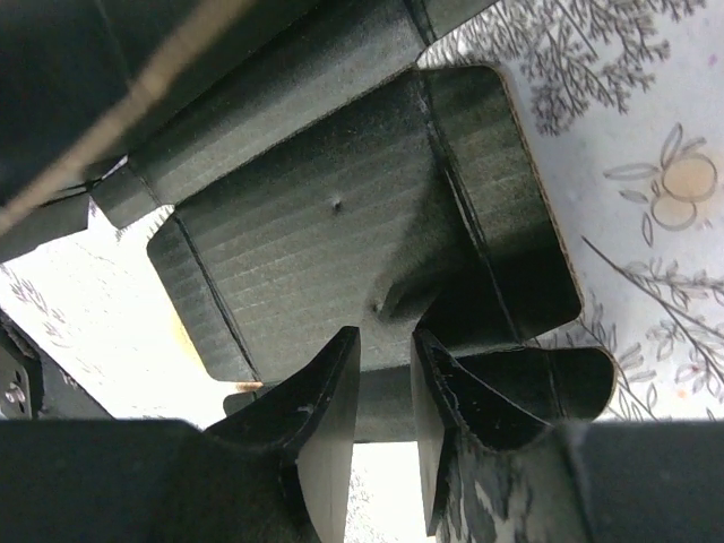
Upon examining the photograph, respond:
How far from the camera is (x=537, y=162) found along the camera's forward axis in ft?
0.37

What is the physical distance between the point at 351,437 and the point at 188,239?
0.350 ft

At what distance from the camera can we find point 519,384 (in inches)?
5.23

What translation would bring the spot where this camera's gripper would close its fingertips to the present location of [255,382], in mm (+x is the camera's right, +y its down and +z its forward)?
(-51, 26, 53)

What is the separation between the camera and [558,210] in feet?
0.38

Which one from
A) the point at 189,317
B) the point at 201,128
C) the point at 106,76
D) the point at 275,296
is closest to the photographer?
the point at 106,76

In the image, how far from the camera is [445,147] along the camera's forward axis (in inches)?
4.84

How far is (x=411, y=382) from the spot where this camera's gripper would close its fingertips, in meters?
0.02

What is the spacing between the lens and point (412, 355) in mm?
145

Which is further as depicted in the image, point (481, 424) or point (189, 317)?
point (189, 317)

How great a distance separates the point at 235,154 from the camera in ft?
0.51

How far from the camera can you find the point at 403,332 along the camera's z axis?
15.0 centimetres

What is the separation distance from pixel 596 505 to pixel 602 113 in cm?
9.6

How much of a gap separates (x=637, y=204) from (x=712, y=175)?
0.01m

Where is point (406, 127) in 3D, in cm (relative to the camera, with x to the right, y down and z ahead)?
(1.2, -3.7, 12.7)

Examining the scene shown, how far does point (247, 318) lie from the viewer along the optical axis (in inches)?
7.42

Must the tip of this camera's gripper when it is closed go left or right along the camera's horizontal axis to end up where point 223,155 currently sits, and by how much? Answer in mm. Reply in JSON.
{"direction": "left", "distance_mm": 50}

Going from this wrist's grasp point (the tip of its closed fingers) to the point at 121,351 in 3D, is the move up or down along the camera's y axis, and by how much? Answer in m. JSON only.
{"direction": "down", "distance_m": 0.022}

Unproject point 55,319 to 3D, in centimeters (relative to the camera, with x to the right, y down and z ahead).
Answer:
(-17.5, 2.8, 28.8)

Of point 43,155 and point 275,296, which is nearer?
point 43,155

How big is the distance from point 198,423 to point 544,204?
203mm

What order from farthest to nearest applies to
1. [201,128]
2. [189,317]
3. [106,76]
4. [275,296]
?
[189,317] > [275,296] > [201,128] > [106,76]

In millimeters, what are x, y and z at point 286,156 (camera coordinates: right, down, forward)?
(-23, -35, 150)

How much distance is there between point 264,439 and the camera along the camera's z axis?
0.225 ft

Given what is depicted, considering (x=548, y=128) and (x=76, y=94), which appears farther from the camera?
(x=548, y=128)

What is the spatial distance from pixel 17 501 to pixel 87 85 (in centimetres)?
5.0
